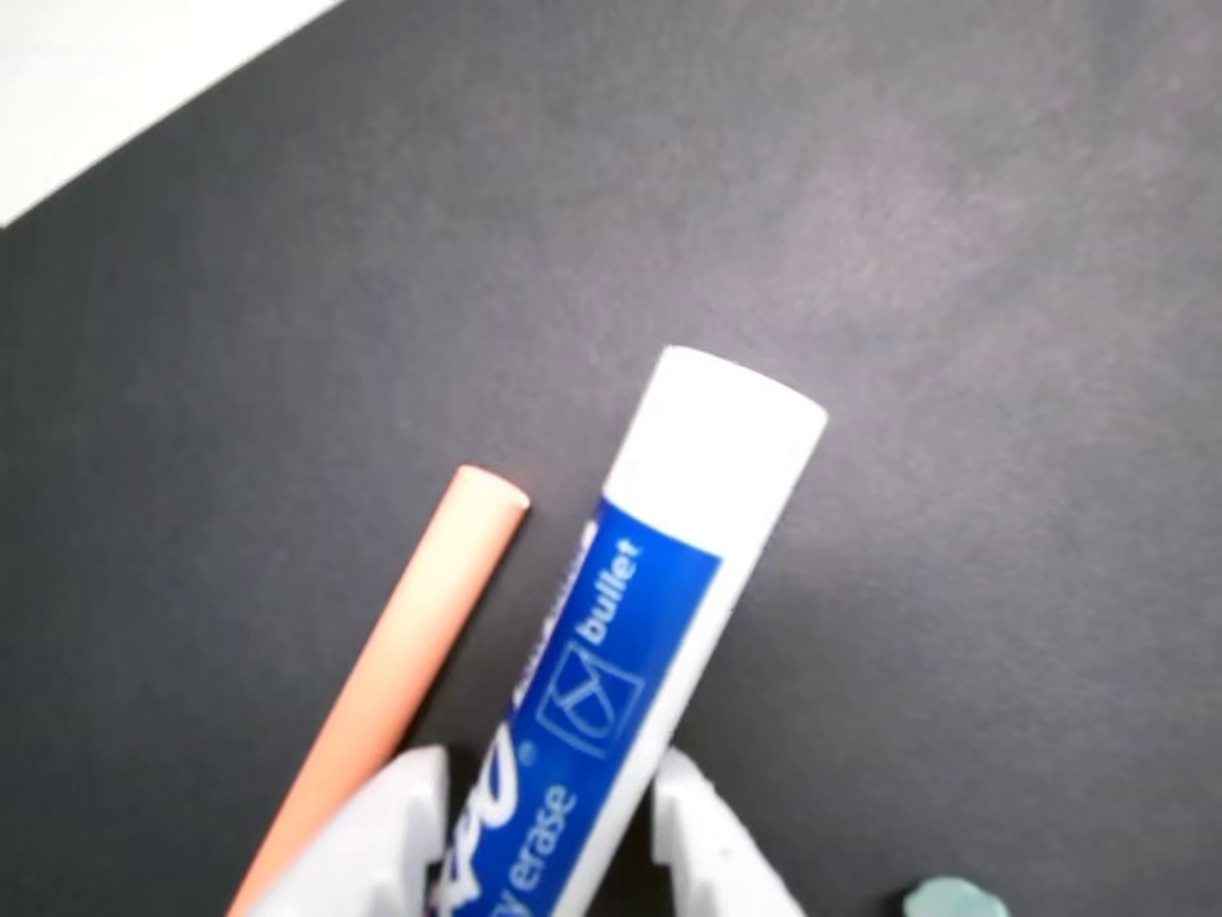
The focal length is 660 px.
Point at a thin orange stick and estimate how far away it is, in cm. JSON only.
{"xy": [392, 669], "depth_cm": 8.4}
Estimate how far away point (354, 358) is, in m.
0.090
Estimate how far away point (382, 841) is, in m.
0.061
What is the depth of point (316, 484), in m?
0.092
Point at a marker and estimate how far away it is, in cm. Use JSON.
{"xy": [650, 574], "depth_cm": 6.1}
